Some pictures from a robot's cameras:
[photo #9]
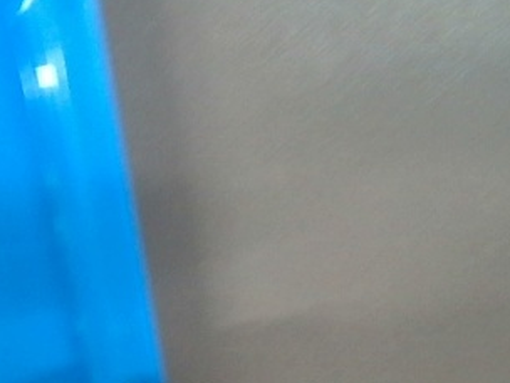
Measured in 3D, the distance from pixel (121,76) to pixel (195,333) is 8.4 centimetres.
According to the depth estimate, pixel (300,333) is 21.4 centimetres from the camera.
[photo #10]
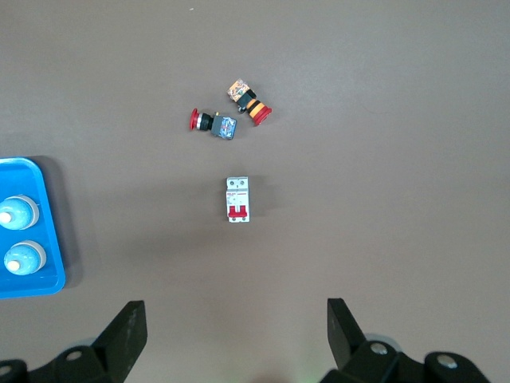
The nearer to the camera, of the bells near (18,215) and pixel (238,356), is the bells near (18,215).
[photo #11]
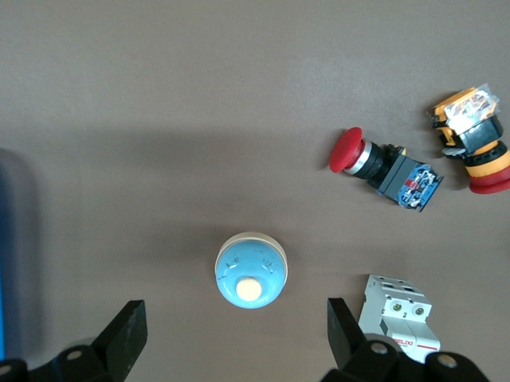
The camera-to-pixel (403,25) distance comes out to 23.3 centimetres.
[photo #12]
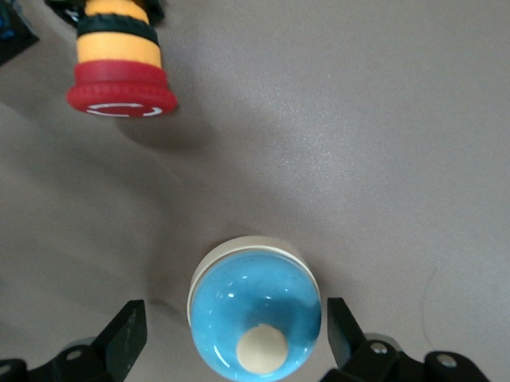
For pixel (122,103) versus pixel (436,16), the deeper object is pixel (436,16).
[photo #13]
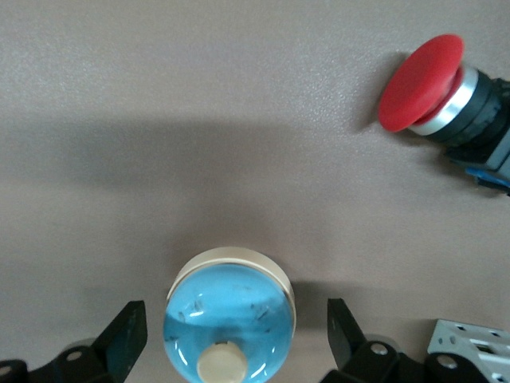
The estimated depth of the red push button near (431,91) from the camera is 10.5 centimetres.
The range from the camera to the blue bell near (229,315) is 12.3 centimetres.
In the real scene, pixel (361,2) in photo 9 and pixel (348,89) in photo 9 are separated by 2.5 centimetres, point to point.
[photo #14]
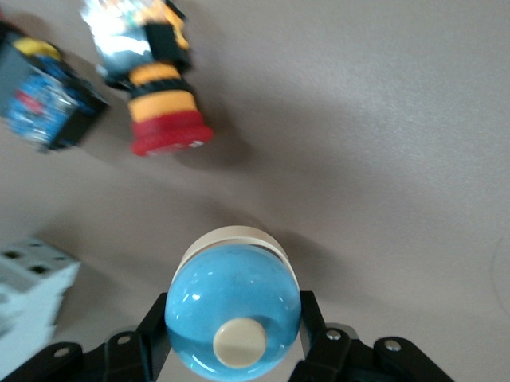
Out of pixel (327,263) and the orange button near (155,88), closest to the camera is the orange button near (155,88).
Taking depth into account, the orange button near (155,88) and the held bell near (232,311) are 9.7 centimetres apart.
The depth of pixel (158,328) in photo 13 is 16.4 centimetres.
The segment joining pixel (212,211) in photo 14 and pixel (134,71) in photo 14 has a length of 8.0 centimetres.
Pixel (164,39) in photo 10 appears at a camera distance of 52.0 centimetres.
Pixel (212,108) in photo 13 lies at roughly 13.9 centimetres from the camera.
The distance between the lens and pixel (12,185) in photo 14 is 18.6 centimetres.
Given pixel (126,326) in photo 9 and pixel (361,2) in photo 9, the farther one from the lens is pixel (361,2) in photo 9.
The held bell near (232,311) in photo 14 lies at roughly 11.5 centimetres from the camera.
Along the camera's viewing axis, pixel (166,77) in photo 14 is 13.4 centimetres out.
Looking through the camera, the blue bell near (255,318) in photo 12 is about 12.0 centimetres away.
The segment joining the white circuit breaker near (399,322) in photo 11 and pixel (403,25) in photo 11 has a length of 22.8 centimetres.
